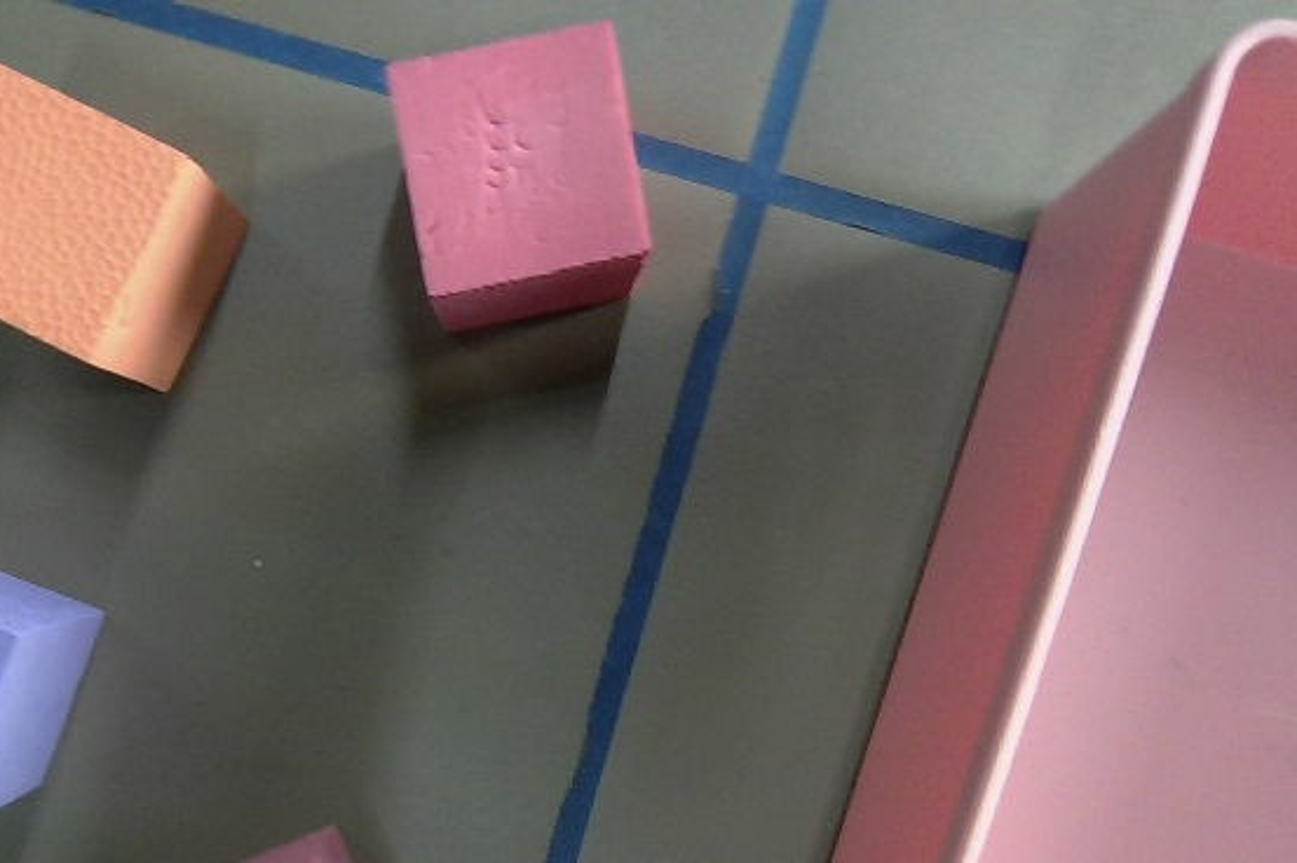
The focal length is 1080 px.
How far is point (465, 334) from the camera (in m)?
0.341
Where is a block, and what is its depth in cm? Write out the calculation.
Location: (55, 216)
Edges: (21, 330), (121, 125)
Span in pixels = sqrt((121 - 21)^2 + (330 - 125)^2) = 228 px
Real span: about 5.9 cm
Distance = focal length * real span / span in pixels = 1080 * 5.9 / 228 = 27.9 cm
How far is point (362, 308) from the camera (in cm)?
34.1
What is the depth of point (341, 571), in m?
0.344
